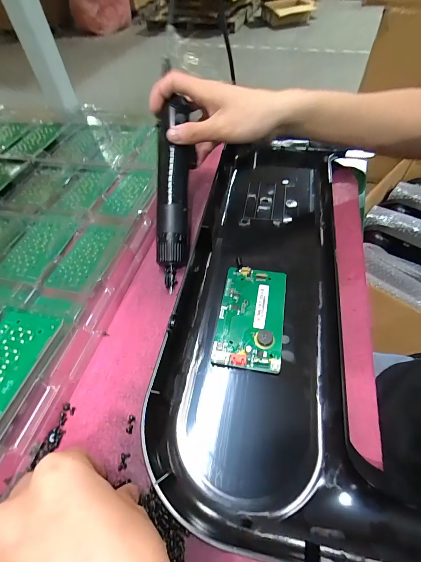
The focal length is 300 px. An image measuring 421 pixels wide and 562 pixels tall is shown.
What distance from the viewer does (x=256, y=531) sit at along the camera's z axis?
0.614ft

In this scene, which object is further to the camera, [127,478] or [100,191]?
[100,191]

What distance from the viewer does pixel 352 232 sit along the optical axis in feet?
1.17

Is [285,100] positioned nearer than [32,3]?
Yes

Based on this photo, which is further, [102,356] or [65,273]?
[65,273]

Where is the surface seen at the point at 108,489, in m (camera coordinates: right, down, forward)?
(-0.048, 0.099, 0.143)

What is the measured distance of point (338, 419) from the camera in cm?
23.2

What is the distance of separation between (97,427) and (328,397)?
0.19 metres

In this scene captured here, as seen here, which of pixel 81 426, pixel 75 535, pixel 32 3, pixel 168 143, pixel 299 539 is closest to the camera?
pixel 75 535

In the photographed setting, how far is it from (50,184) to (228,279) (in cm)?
31.0

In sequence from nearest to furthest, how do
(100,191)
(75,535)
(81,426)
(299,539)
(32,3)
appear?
(75,535) → (299,539) → (81,426) → (100,191) → (32,3)

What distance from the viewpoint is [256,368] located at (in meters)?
0.26

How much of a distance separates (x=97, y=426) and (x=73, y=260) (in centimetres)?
18.5

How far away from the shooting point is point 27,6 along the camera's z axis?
462 mm

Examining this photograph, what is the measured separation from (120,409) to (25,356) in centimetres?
9.3

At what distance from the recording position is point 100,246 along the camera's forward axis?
0.35 m

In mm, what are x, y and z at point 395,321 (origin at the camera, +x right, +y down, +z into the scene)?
(374, 81, 607)

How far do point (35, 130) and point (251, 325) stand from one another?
1.686 ft

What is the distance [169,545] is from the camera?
191 mm

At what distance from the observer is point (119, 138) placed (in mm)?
505

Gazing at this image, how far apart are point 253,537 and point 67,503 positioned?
0.12 metres

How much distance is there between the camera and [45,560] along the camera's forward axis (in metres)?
0.11

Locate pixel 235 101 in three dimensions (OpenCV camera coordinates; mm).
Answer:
(25, -180, 301)
